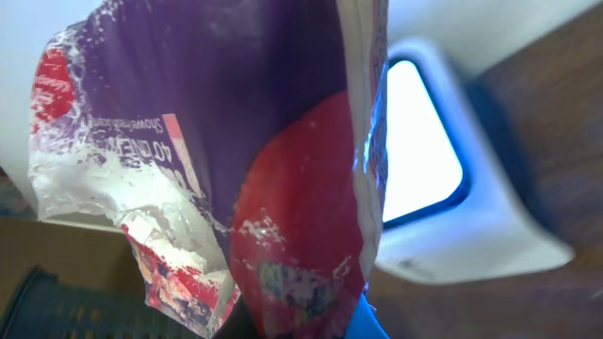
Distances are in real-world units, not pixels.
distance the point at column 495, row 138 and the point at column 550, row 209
5.5 cm
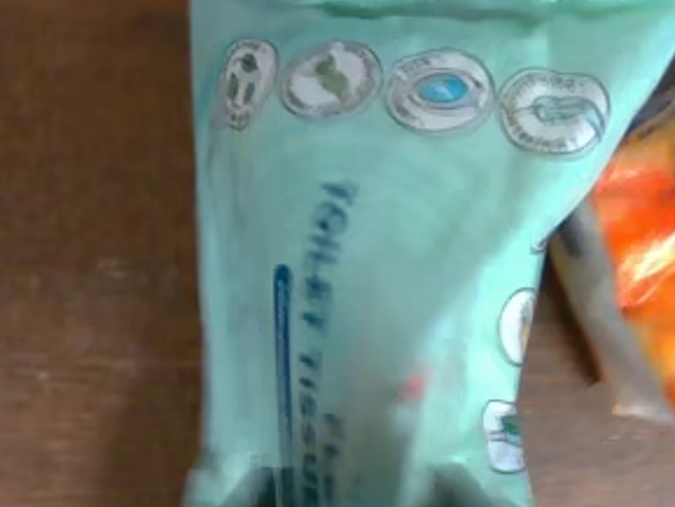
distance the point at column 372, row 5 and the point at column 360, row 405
5.7 cm
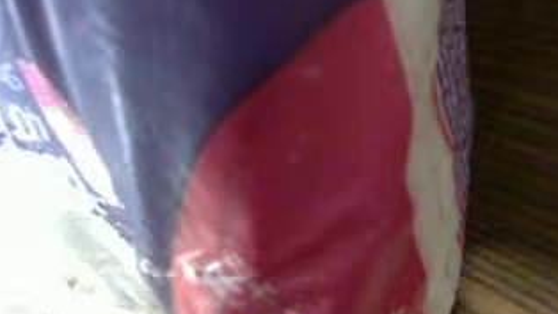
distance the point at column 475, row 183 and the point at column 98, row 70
6.8 cm
